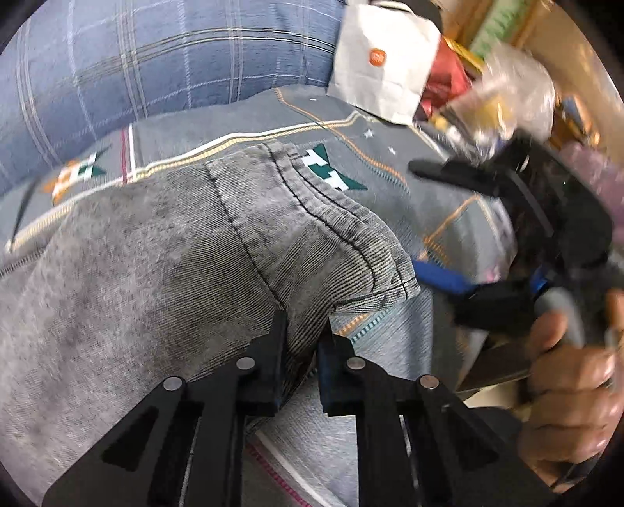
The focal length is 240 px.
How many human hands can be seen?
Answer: One hand.
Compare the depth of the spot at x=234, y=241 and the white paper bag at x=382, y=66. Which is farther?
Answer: The white paper bag at x=382, y=66.
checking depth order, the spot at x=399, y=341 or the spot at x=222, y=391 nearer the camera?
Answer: The spot at x=222, y=391 is closer to the camera.
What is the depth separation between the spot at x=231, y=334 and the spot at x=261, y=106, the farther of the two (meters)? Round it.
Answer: That's about 0.18 m.
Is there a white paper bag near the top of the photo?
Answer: Yes, there is.
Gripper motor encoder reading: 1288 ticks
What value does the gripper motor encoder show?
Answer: The gripper motor encoder shows 1288 ticks.
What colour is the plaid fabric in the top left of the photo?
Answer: The plaid fabric is blue.
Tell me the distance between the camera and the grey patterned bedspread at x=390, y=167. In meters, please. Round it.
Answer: About 0.29 m.
